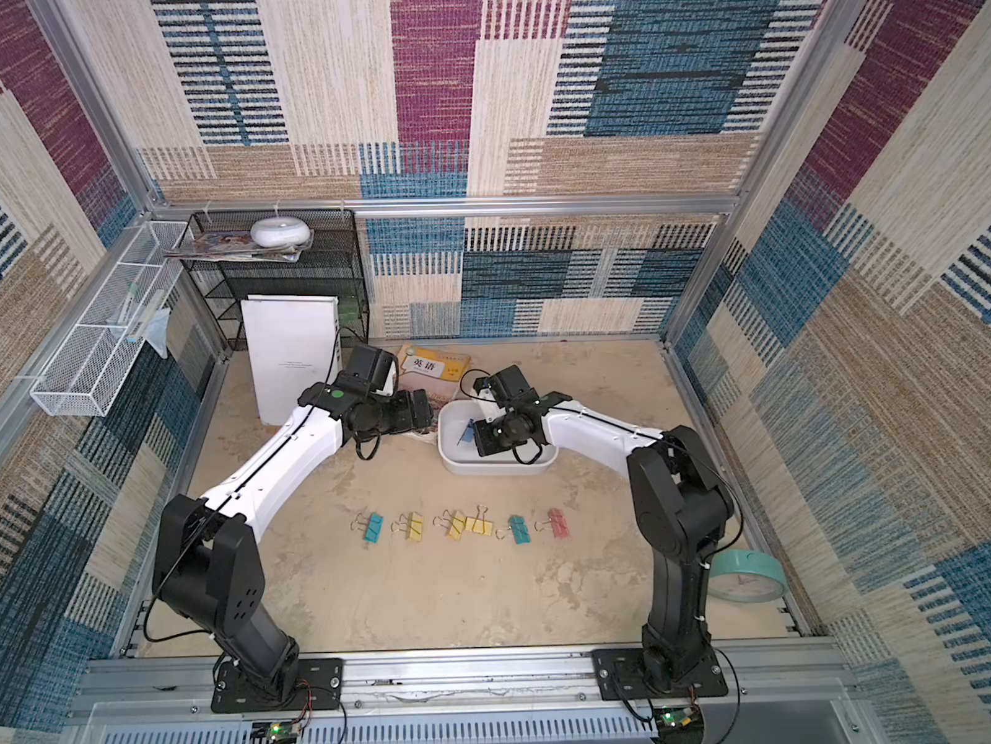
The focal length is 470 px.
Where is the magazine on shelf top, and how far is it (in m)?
(239, 245), 0.920 m
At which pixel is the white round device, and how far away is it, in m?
(277, 232), 0.879 m
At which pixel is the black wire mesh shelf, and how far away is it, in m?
(330, 266), 1.100 m
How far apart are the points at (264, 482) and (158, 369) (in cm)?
65.2
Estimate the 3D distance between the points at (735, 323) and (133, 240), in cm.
122.5
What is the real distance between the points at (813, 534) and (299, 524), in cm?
93.2
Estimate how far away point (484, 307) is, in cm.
119.5
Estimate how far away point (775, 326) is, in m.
0.897
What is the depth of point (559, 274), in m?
1.128
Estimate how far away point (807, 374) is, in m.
0.824
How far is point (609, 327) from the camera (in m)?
1.257
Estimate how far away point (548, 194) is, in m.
0.963
